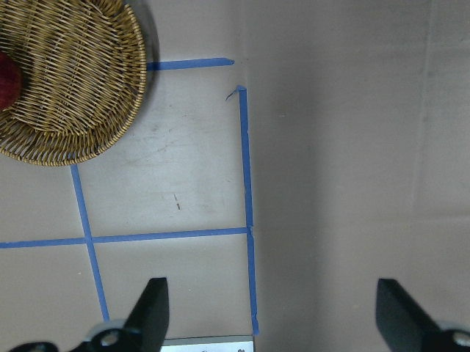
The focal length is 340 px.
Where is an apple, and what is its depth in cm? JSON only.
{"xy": [10, 72], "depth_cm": 38.5}
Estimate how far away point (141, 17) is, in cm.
41.2
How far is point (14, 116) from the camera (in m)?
0.43
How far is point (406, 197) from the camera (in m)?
0.49
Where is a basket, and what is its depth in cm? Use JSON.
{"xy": [77, 50], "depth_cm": 41.4}
